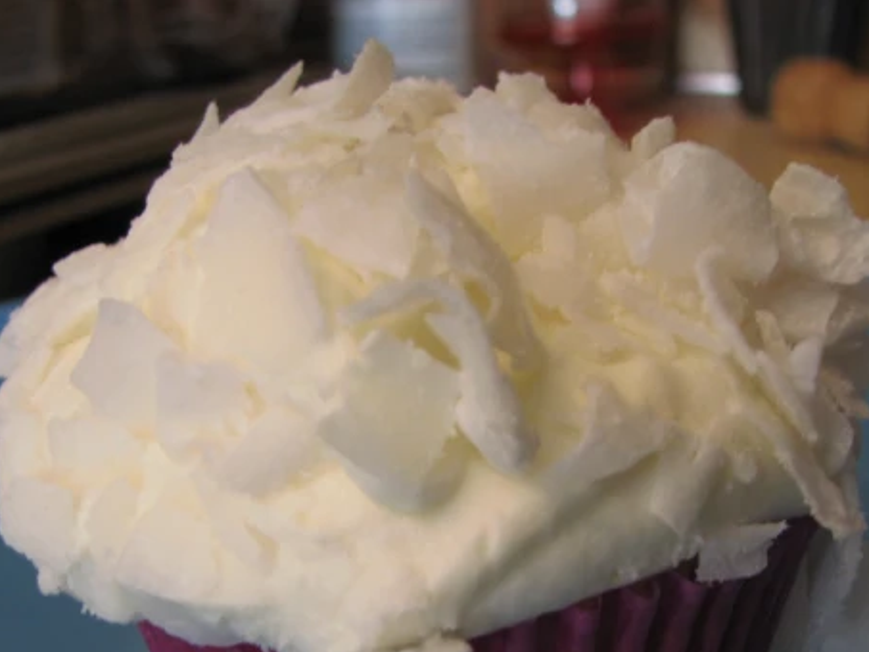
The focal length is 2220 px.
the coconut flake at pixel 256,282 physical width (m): 0.01
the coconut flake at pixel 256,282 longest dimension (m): 0.02
